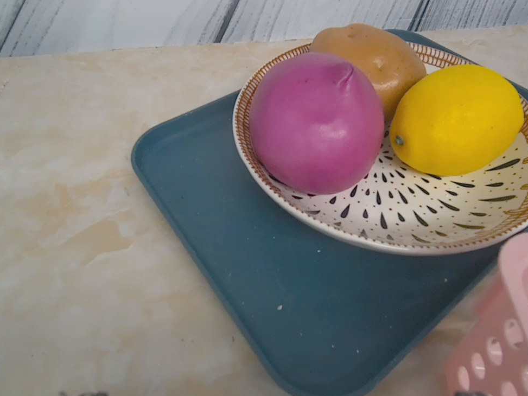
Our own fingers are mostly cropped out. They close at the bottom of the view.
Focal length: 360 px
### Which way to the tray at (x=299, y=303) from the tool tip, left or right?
right

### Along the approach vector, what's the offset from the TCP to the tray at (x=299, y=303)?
0.086 m

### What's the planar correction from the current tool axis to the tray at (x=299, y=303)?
right by 0.019 m / down by 0.053 m

